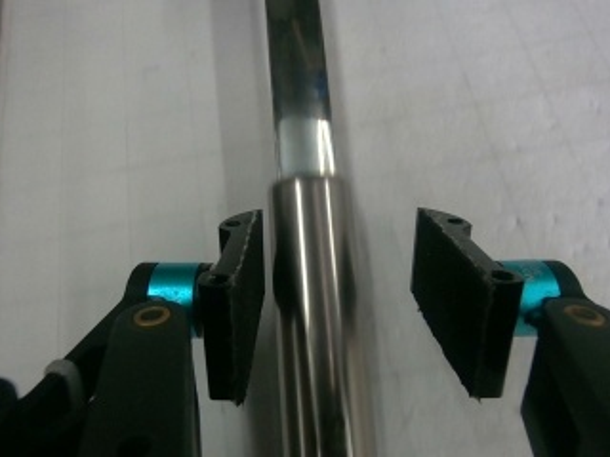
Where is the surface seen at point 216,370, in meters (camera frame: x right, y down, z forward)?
(-0.015, 0.025, 0.071)

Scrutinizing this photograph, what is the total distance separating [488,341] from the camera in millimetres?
69

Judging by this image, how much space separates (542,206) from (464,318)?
0.071 meters

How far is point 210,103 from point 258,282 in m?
0.084

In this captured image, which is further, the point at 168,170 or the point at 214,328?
the point at 168,170

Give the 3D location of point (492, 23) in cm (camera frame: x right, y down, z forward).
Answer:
(6.8, -7.4, 15.0)

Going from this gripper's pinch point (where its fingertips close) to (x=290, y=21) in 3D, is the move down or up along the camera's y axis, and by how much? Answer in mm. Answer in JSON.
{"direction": "up", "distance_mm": 69}

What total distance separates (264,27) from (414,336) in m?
0.122

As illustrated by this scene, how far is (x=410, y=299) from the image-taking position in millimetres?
120

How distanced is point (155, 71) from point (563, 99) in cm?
14.3

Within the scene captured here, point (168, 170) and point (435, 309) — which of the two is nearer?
point (435, 309)

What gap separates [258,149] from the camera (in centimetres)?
13.9

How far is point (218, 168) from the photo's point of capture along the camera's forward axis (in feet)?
0.451

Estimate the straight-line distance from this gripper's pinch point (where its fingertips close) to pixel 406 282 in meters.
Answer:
0.027

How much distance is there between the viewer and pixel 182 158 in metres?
0.139

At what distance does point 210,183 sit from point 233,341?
0.076 meters

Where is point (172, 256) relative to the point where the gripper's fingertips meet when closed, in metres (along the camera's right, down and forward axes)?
(-0.048, 0.002, 0.016)

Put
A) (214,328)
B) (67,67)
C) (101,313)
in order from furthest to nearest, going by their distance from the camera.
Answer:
(67,67) > (101,313) > (214,328)

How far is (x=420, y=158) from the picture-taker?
0.135m

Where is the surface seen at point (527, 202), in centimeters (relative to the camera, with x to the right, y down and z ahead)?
(6.8, -0.8, 12.8)

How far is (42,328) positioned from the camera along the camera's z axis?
0.123 metres

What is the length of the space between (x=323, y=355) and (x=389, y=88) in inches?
3.94

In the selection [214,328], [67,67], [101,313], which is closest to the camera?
[214,328]

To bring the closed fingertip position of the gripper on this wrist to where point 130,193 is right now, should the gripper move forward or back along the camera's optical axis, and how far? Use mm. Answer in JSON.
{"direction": "forward", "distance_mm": 24}

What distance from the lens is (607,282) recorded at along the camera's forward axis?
119 mm

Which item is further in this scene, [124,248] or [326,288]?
[124,248]

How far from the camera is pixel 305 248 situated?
0.290 feet
